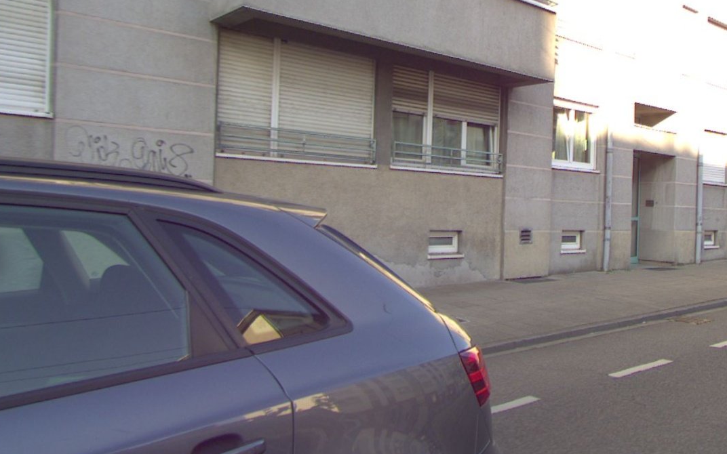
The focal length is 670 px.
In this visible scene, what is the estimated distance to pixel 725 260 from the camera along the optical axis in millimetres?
15680

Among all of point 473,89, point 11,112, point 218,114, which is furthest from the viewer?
point 473,89

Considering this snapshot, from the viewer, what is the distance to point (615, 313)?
28.3 ft

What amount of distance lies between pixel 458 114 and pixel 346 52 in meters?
2.38

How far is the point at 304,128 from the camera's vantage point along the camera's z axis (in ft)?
30.2

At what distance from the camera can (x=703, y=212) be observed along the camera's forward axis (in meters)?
15.7

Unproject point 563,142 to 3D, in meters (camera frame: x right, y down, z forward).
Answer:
(4.04, -1.62, 13.17)

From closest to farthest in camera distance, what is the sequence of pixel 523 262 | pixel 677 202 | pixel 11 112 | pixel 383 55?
pixel 11 112 < pixel 383 55 < pixel 523 262 < pixel 677 202

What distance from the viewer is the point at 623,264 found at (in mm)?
13846

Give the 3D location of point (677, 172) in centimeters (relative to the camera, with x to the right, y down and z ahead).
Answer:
(736, -123, 1518)

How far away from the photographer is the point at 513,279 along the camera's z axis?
11.4m

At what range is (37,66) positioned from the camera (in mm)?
7355

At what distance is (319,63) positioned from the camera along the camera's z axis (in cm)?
938

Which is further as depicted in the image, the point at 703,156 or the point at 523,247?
the point at 703,156

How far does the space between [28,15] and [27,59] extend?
1.46ft

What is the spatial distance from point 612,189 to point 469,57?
5.34 metres

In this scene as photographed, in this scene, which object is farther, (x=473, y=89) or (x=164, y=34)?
(x=473, y=89)

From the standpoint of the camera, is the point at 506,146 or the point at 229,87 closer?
the point at 229,87

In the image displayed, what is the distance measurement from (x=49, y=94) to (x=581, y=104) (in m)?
9.57

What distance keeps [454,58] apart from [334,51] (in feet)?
5.78

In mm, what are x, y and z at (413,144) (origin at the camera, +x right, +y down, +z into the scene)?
(823, -1285, 10794)

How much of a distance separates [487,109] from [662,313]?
4.42 meters

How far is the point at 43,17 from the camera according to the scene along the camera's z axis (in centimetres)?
736
